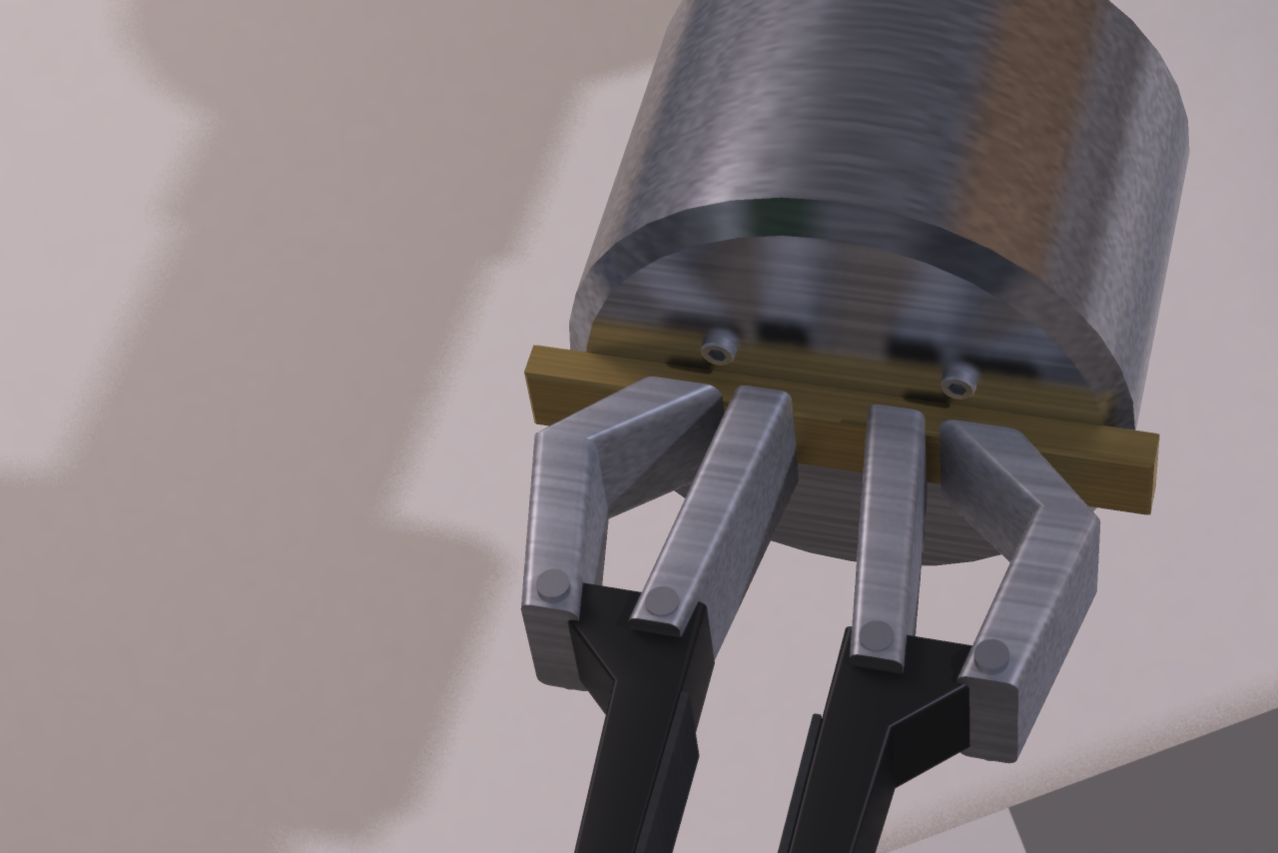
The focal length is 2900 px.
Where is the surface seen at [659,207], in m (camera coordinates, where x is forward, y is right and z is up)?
(0.396, 0.003, 0.030)

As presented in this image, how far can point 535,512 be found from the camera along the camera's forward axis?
0.39 meters

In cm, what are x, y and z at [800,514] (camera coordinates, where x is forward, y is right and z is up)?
(43.5, 2.4, -1.3)

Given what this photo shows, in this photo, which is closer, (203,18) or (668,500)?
(668,500)

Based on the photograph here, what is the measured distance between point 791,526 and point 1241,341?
0.19 meters

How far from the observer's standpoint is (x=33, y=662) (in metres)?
0.63

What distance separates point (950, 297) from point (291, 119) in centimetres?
35.1

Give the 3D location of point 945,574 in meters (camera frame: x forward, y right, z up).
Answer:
(0.581, 0.061, -0.030)

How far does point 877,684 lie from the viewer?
0.38 meters

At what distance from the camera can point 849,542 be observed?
43.8 cm

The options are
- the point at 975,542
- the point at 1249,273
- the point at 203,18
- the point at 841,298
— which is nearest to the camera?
the point at 841,298

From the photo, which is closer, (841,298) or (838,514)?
(841,298)

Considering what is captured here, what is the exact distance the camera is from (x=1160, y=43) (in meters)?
0.65

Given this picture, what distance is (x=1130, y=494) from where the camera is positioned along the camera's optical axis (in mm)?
400

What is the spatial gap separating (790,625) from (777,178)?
0.691 feet

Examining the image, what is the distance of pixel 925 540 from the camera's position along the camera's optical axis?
432mm

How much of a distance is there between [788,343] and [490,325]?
0.26 m

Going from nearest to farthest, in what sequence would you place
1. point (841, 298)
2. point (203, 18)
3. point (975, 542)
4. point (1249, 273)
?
point (841, 298) → point (975, 542) → point (1249, 273) → point (203, 18)

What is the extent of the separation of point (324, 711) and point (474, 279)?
11.4 cm

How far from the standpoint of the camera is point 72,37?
748mm

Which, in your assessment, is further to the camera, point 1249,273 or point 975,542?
point 1249,273

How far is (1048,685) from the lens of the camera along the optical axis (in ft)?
1.28
